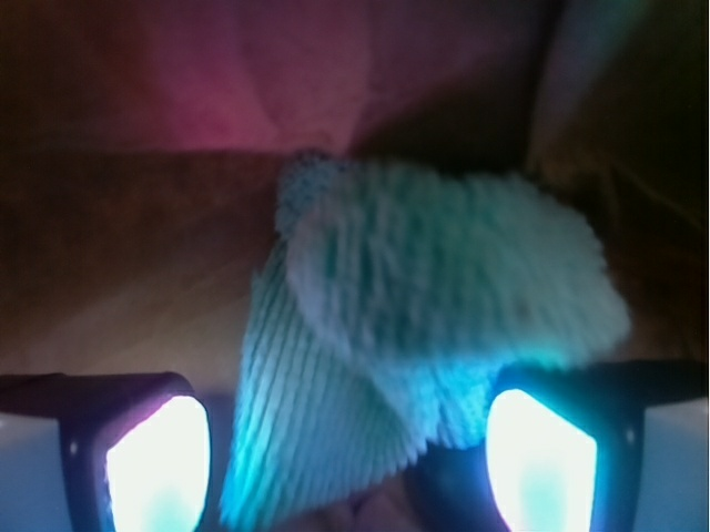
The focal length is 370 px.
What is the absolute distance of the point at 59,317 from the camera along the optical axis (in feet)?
0.273

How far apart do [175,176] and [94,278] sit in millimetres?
32

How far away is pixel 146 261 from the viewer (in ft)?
0.296

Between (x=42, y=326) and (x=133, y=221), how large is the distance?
3.3cm

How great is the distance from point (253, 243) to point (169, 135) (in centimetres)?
3.3

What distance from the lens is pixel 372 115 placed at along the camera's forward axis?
0.281ft

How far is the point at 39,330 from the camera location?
82 millimetres

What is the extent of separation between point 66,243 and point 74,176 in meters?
0.016

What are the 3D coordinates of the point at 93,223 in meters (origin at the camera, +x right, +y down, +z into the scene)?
(-0.059, -0.012, 0.086)

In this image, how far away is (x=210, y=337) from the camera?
92 millimetres

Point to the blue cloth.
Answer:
(423, 321)

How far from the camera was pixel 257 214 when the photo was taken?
9.4cm

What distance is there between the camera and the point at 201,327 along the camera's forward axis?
9.2cm

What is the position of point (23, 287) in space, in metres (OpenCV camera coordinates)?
(-0.074, 0.004, 0.081)

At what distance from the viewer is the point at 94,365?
85 mm
